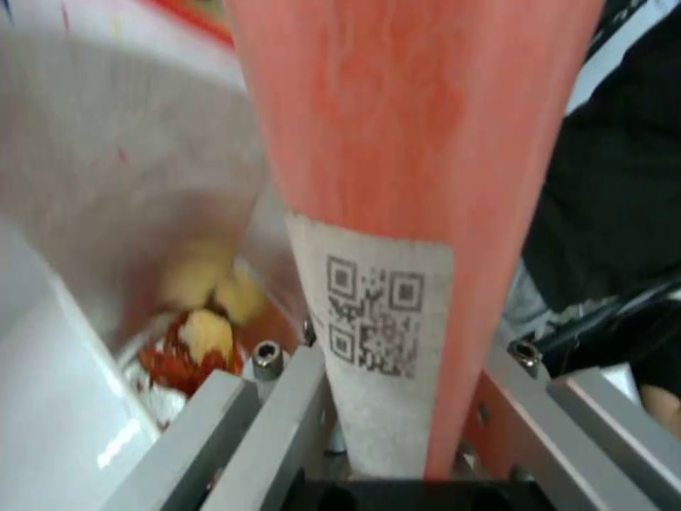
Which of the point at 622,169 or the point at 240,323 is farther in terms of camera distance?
the point at 622,169

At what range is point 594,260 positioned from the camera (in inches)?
23.27

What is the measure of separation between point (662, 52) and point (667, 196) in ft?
0.569

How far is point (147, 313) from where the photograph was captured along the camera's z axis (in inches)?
13.73

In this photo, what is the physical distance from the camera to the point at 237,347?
400 mm

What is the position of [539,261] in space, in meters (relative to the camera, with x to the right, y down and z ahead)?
(0.379, 0.009, 0.651)

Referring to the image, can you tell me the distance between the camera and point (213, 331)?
390mm

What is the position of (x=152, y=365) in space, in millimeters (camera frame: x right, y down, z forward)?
(-197, 87, 358)

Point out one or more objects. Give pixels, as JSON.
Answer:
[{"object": "cup", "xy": [411, 143]}]

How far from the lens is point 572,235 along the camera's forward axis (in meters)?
0.608

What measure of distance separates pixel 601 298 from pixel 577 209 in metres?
0.124

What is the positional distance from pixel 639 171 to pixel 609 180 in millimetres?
38

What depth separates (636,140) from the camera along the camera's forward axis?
53.4 centimetres

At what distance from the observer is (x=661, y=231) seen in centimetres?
53.0

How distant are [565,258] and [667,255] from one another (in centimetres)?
13.6

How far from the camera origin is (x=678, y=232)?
0.517m

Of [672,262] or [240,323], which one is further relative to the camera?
[672,262]
